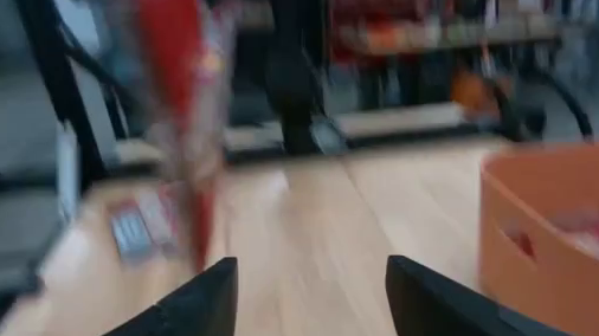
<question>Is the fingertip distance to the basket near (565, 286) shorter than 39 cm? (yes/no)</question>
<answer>yes</answer>
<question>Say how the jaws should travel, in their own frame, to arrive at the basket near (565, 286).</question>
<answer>right by 17.8 cm, down by 8.0 cm, forward by 11.6 cm</answer>
